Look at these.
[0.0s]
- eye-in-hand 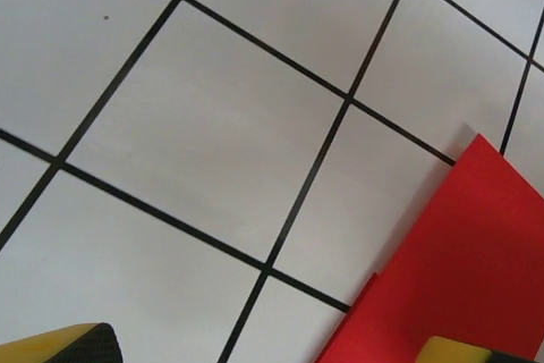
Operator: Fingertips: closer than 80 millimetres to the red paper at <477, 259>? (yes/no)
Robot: no
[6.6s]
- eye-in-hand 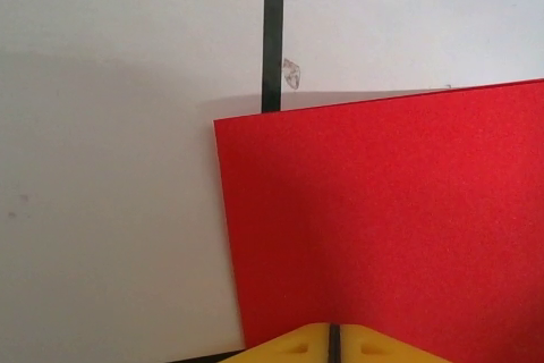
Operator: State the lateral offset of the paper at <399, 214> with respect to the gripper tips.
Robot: right: 14 millimetres
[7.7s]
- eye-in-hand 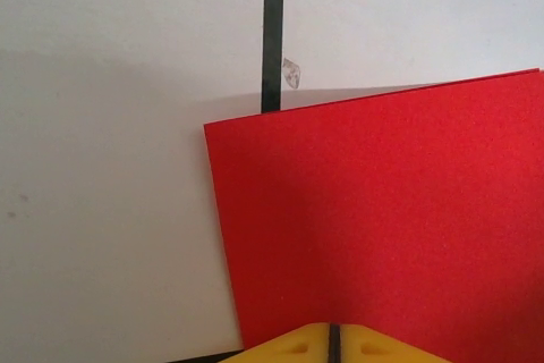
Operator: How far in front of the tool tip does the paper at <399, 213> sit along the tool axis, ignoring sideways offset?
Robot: around 19 millimetres
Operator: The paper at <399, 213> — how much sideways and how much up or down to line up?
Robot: right: 14 millimetres and up: 21 millimetres
